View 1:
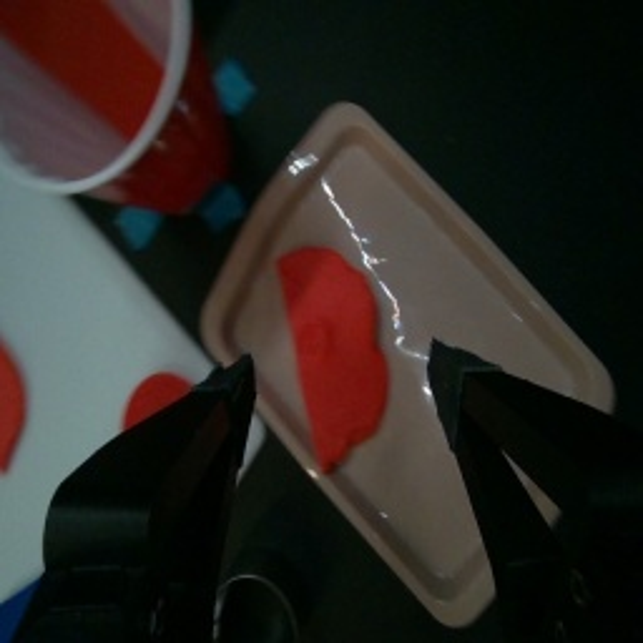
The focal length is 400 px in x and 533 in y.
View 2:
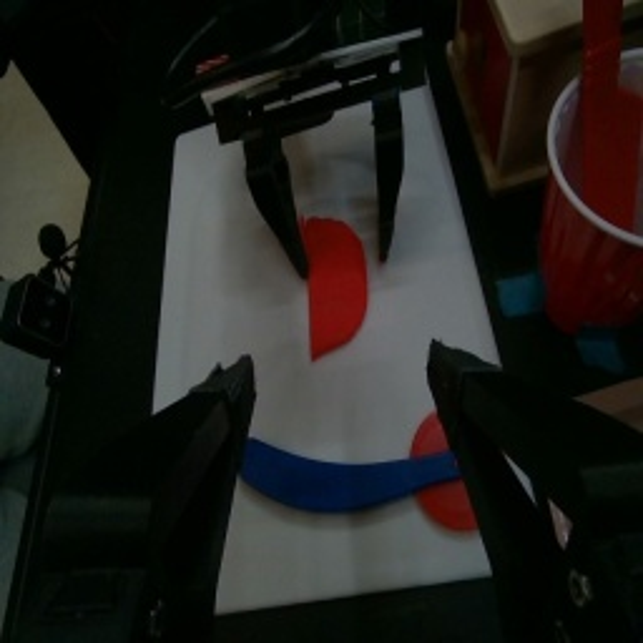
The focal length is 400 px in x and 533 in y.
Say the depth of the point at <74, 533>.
70 mm
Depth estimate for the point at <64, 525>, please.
70 mm
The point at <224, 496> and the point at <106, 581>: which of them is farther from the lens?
The point at <224, 496>
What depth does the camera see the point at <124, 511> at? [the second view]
71 mm
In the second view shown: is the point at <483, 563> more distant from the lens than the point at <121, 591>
Yes
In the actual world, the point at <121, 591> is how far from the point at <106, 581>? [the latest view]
3 mm
